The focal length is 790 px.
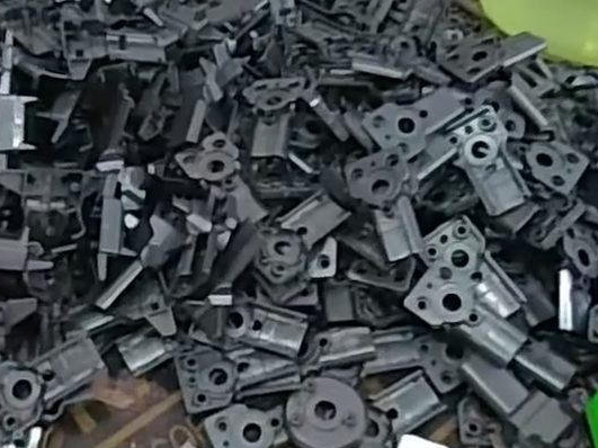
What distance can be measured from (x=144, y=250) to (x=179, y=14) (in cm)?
18.7

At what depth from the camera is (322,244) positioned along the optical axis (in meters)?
0.427

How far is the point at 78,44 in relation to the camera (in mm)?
434

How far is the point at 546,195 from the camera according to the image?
1.431ft

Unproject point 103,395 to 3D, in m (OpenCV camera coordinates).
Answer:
(-0.101, 0.089, 0.406)

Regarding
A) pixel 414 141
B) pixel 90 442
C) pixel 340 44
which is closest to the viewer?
pixel 90 442

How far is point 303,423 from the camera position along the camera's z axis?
406 mm

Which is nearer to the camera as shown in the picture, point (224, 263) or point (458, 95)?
point (224, 263)

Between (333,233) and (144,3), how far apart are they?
0.652ft

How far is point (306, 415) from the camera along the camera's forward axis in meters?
0.408

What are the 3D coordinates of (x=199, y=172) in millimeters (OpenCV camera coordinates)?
(-56, -29, 439)

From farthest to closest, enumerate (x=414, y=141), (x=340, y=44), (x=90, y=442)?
(x=340, y=44), (x=414, y=141), (x=90, y=442)

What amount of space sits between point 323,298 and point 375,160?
0.265 feet

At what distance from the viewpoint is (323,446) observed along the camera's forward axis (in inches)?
15.78

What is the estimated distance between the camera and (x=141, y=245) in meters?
0.410

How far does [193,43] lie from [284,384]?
231 millimetres

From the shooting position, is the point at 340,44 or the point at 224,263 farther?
the point at 340,44

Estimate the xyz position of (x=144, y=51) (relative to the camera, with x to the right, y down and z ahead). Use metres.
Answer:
(-0.090, -0.101, 0.452)

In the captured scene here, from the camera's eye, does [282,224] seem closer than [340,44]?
Yes

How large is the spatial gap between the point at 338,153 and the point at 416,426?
153 millimetres

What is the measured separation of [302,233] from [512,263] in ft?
0.405

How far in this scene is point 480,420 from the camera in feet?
1.383

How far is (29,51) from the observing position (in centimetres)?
43.6
